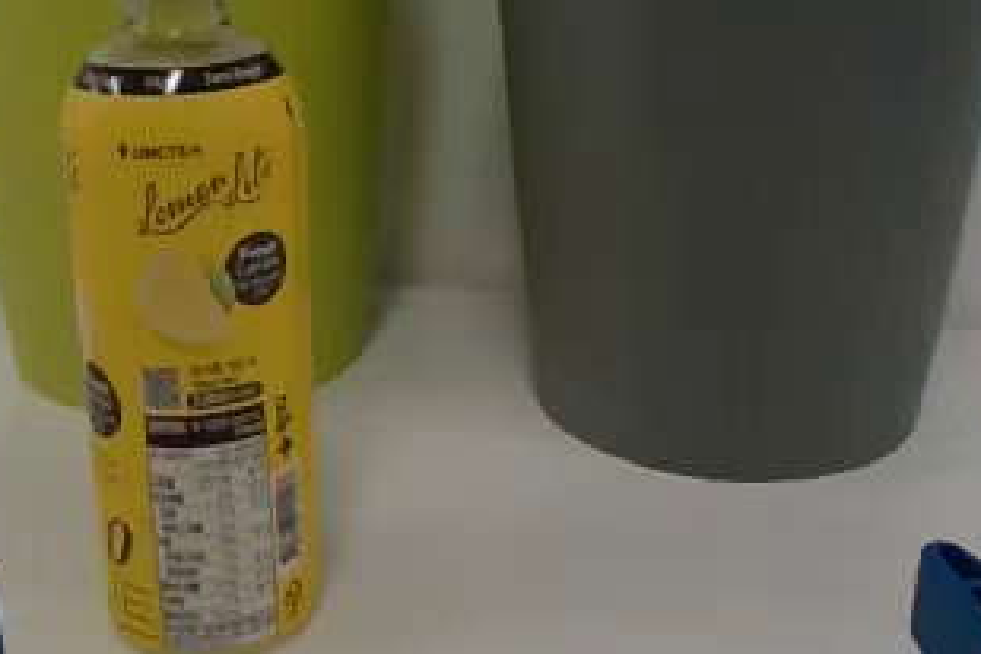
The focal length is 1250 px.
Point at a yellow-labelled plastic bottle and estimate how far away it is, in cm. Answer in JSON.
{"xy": [185, 169], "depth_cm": 30.5}
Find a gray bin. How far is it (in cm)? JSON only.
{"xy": [747, 141], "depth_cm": 40.3}
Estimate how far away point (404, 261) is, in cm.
65.2
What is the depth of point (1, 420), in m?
0.497
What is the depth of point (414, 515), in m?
0.431
